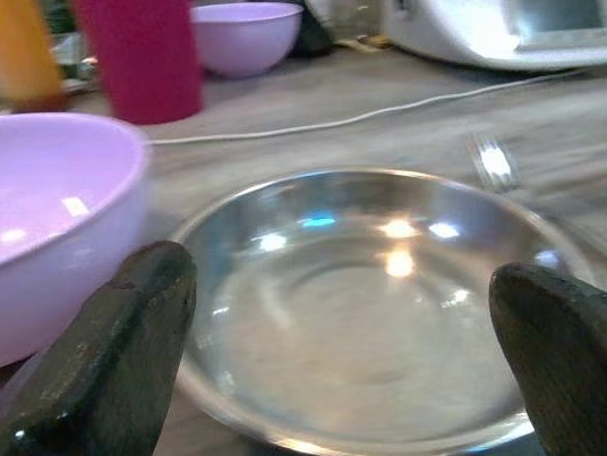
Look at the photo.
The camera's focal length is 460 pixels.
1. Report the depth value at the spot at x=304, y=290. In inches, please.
8 in.
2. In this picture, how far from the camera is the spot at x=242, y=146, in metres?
The spot at x=242, y=146 sits about 0.35 m away.
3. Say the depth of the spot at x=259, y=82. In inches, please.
I'd estimate 19 in.
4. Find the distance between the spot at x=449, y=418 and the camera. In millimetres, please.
That's 145 mm.
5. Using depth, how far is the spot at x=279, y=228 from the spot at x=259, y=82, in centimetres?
I get 30 cm.
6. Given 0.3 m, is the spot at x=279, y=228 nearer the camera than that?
yes
